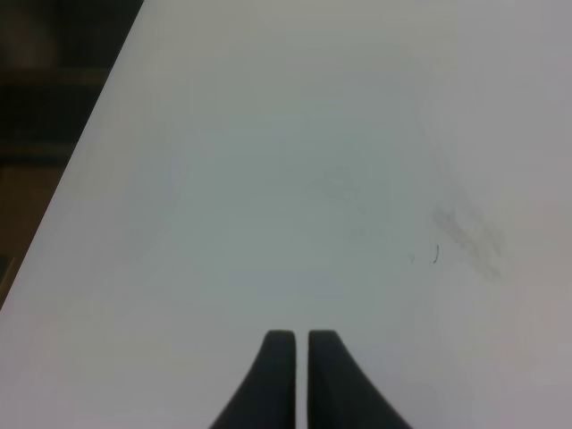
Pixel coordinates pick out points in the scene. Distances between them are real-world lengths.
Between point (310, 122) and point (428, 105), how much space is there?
0.09 meters

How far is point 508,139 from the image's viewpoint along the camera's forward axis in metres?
0.41

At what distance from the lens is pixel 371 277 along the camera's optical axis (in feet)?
1.19

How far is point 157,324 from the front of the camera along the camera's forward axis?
365 mm

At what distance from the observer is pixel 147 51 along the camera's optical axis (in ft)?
1.65

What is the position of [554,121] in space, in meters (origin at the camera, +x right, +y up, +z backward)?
(0.197, 0.071, -0.409)

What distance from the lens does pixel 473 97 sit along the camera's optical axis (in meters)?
0.43

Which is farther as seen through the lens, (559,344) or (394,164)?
(394,164)

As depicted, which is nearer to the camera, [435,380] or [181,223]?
[435,380]

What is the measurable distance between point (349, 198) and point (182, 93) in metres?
0.18

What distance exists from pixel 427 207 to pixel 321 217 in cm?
7.5

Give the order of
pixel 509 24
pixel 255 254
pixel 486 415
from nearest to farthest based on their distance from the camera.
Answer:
pixel 486 415, pixel 255 254, pixel 509 24

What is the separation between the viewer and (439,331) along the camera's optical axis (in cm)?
33.9

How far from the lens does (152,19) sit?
1.730ft

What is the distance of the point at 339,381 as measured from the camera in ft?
0.31

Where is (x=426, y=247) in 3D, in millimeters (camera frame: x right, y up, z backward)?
(92, -20, -368)

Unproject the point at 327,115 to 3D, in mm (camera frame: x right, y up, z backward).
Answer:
(30, 82, -438)

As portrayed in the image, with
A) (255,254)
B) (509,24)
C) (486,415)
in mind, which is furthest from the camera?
(509,24)

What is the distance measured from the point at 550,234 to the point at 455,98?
0.433ft

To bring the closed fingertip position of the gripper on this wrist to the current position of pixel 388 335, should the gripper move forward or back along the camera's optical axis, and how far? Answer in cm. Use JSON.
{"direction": "forward", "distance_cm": 21.7}

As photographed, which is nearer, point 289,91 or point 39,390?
point 39,390

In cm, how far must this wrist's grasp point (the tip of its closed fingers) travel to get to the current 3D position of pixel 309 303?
23.6

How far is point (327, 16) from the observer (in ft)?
1.64

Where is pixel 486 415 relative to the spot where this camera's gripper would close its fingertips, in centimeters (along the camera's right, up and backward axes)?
(10.8, -8.3, -18.8)

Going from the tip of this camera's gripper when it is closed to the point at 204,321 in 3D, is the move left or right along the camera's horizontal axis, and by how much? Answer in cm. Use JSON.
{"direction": "left", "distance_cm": 6.1}

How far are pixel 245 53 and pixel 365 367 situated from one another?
298 millimetres
